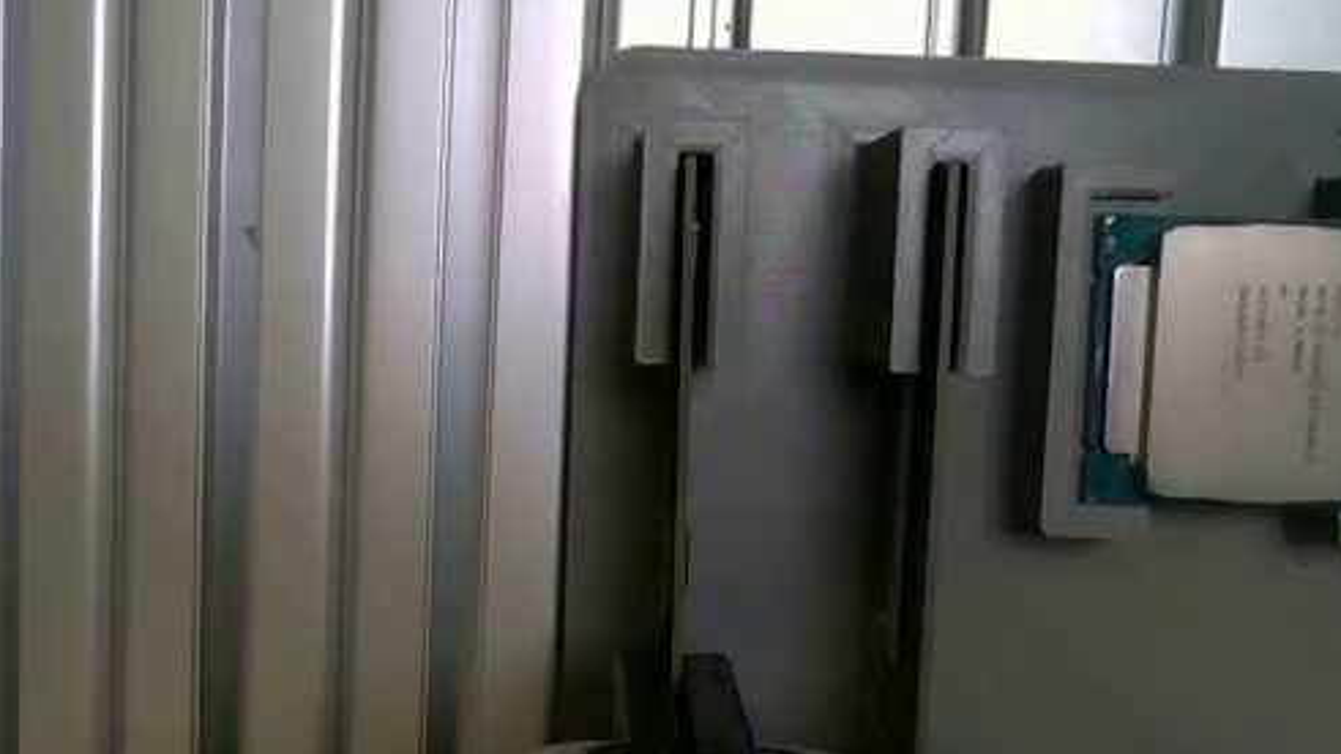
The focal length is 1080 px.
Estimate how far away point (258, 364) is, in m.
0.184
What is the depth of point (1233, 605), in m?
0.179
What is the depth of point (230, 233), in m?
0.183
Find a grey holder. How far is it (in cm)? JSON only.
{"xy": [793, 504], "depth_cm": 17.9}
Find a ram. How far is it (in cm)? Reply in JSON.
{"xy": [684, 427], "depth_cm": 16.9}
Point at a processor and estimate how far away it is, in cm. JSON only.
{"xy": [1257, 361], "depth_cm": 16.3}
